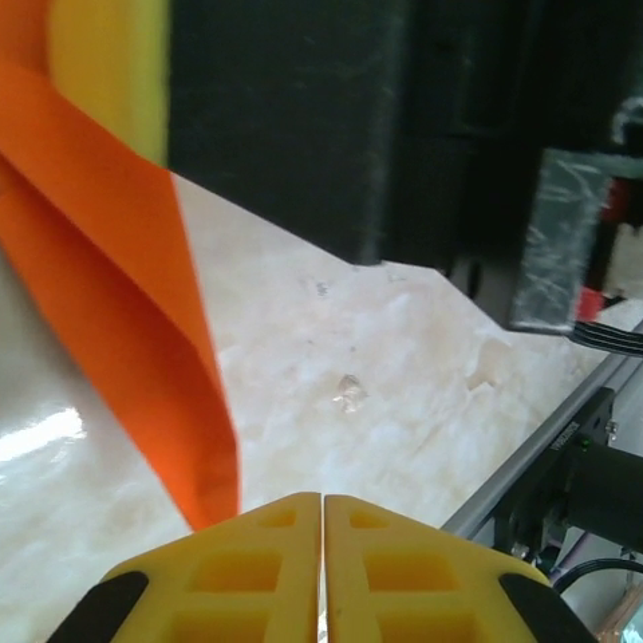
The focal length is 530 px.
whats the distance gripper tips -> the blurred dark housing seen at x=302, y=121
Roughly 6.6 centimeters.
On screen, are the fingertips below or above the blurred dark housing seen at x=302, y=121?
Below.
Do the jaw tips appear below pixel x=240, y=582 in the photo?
No.
